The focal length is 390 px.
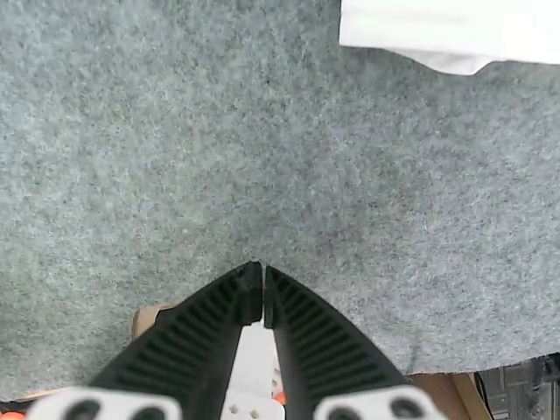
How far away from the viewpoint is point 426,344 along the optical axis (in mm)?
244

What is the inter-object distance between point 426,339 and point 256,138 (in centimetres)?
16.0

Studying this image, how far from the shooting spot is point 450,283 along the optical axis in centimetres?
22.7

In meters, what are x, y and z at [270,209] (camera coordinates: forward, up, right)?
(0.209, 0.000, -0.009)

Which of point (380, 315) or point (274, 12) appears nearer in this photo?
point (274, 12)

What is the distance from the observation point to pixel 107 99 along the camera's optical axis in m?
0.189

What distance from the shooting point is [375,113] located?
0.189 m

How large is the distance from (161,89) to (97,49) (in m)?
0.032

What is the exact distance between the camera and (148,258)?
0.223 metres

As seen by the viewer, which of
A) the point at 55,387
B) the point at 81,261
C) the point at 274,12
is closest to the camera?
the point at 274,12

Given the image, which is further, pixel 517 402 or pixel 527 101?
pixel 517 402

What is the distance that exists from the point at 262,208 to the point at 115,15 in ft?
0.363

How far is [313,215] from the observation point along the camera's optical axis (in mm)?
212

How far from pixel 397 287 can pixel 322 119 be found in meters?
0.108

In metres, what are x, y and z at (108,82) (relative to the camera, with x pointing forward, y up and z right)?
(0.186, 0.060, -0.084)

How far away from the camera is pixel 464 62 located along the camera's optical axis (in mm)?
159

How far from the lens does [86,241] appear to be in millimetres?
221

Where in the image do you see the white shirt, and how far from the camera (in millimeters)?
(437,26), 149 millimeters
